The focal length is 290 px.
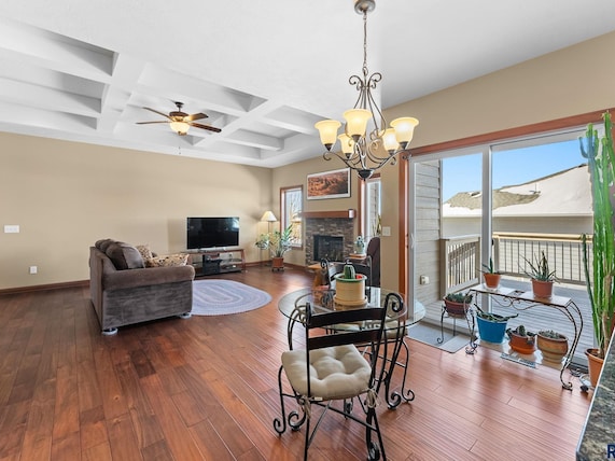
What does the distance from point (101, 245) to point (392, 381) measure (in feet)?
13.4

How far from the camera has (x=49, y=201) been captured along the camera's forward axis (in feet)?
16.9

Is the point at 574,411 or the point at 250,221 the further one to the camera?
the point at 250,221

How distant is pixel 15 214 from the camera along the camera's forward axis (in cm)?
491

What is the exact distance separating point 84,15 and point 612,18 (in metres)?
3.62

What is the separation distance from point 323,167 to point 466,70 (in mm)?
3875

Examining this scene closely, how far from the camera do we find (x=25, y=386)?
7.32 ft

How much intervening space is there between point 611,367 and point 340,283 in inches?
55.1

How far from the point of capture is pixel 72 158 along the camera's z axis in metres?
5.36

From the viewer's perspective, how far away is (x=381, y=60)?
257cm

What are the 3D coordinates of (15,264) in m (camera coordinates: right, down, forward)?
(-4.89, 0.57, 4.92)

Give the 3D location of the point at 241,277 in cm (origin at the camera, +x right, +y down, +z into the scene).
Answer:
(-141, 101, 627)

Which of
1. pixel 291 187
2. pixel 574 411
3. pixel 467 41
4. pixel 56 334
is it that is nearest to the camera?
pixel 574 411

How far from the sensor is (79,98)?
12.9ft

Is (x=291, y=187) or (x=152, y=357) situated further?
(x=291, y=187)

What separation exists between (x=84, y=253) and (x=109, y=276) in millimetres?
3131

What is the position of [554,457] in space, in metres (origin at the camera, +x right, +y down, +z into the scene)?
(1.33, 1.22, 1.54)

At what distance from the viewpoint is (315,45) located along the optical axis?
2271 millimetres

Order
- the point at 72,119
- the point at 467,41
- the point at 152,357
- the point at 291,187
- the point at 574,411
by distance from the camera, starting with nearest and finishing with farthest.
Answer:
the point at 574,411 < the point at 467,41 < the point at 152,357 < the point at 72,119 < the point at 291,187

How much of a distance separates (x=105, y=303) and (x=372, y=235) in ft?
14.5

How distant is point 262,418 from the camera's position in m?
1.87

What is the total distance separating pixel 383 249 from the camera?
3786 mm

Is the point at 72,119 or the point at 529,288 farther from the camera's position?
the point at 72,119
